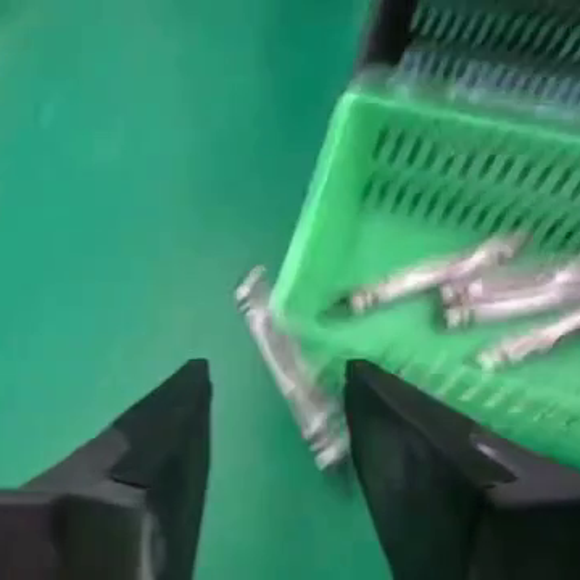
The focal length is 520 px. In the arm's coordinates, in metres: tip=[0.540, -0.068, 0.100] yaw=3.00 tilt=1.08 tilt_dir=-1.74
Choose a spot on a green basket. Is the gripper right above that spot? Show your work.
Green basket: pixel (443, 171)
Spot straight below the gripper: (247, 524)
Error right in the picture ≈ 0.080 m
Error up in the picture ≈ 0.120 m
Picture right, in the arm's axes = (cos(yaw), sin(yaw)) = (cos(3.00), sin(3.00)) = (-0.990, 0.141)
Picture up, in the arm's axes = (-sin(yaw), cos(yaw)) = (-0.141, -0.990)
Move = error right · picture right + error up · picture up = 0.080 · (-0.990, 0.141) + 0.120 · (-0.141, -0.990) = (-0.096, -0.108) m
Target = tip + move = (0.540, -0.068) + (-0.096, -0.108) = (0.444, -0.176) m
Distance to move = √((-0.096)² + (-0.108)²) = 0.144 m
Lined up (within 0.02 m)? 0.144 ≥ 0.02, so no
